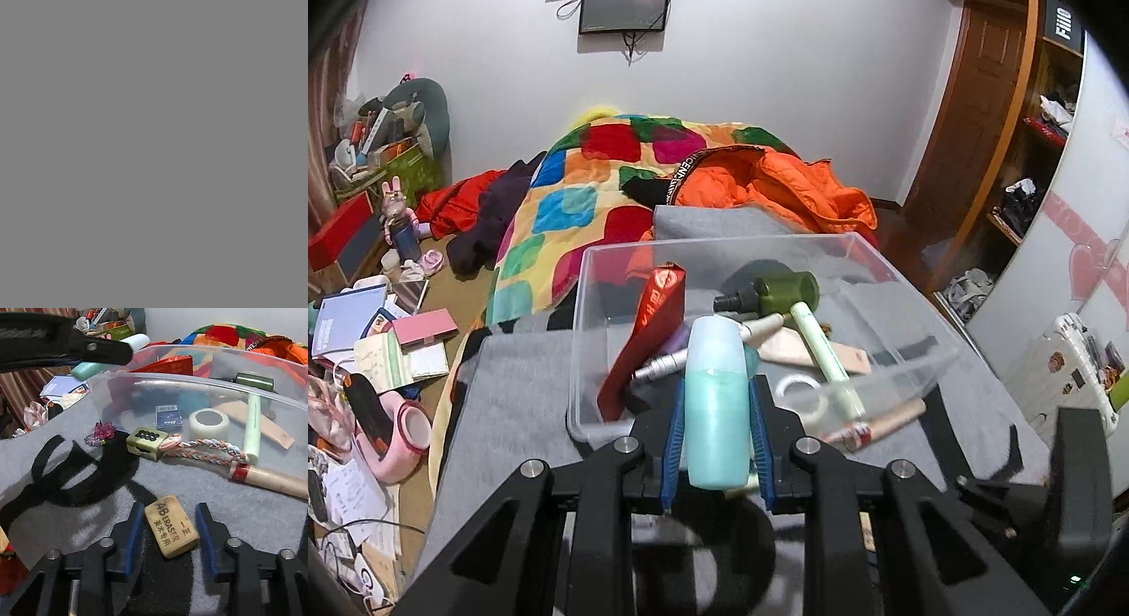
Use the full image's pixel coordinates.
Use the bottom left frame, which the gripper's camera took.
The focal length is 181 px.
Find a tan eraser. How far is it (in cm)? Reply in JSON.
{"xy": [171, 528], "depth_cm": 10.5}
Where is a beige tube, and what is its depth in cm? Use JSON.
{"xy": [273, 481], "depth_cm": 12.6}
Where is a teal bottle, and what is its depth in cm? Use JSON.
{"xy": [85, 368], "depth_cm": 10.6}
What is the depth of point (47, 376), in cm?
134.2
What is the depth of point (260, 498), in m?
0.13
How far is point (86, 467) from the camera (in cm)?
16.5
